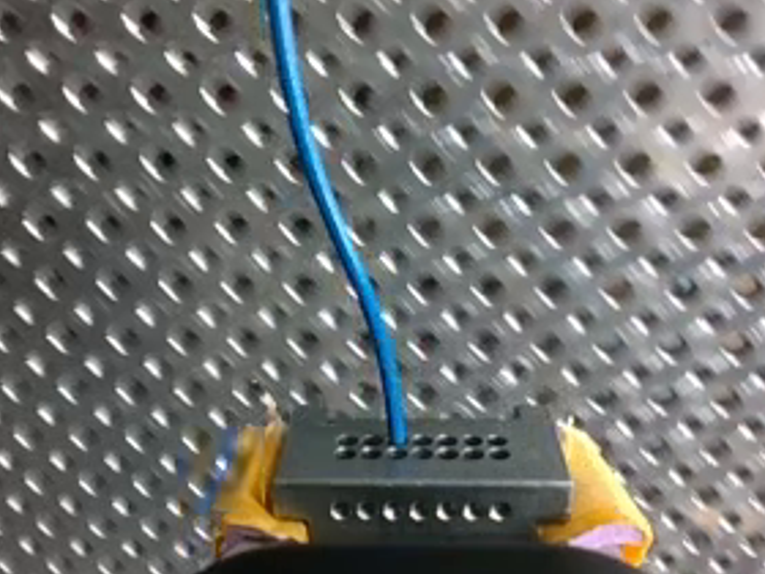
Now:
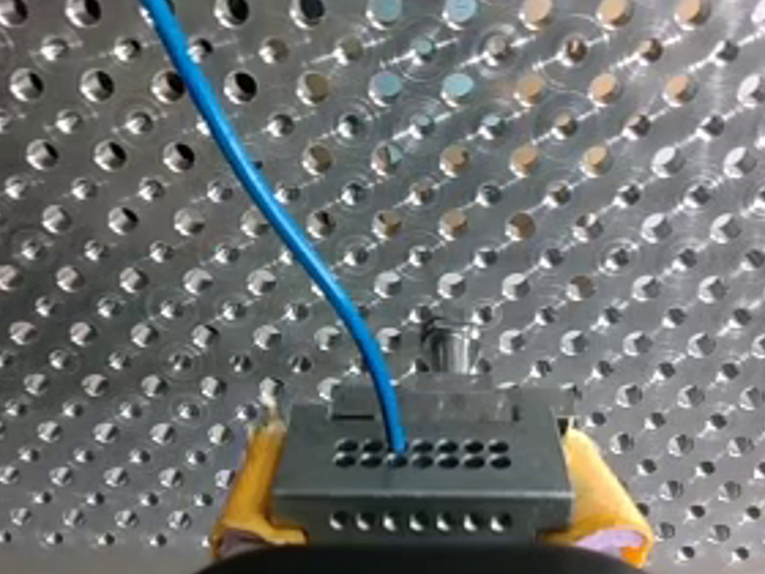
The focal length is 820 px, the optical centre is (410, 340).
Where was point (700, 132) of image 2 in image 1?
out of view
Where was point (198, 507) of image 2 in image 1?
out of view
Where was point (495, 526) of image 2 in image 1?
moved
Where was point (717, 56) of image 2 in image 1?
out of view
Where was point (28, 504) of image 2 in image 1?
out of view
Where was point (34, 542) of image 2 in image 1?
out of view
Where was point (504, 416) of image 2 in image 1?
moved
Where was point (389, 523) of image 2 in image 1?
moved
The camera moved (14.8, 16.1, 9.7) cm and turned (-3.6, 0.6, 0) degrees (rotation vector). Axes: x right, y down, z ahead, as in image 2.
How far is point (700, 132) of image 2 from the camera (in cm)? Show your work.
Same point in image 1: out of view, so can't triangulate
Estimated depth ≈ 23.3 cm
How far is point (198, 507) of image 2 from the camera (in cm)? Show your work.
Same point in image 1: out of view, so can't triangulate
Estimated depth ≈ 31.2 cm
